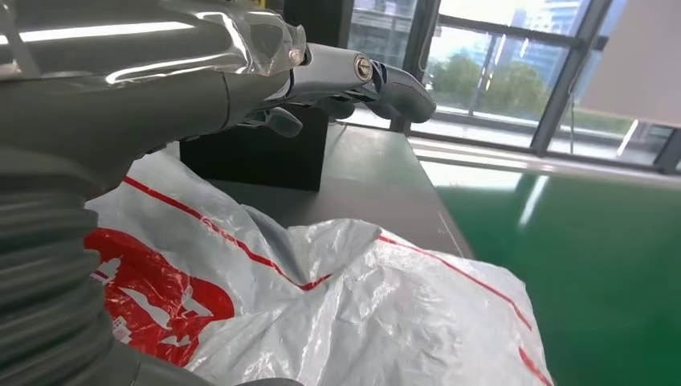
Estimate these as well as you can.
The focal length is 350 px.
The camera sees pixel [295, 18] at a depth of 31.7 cm.
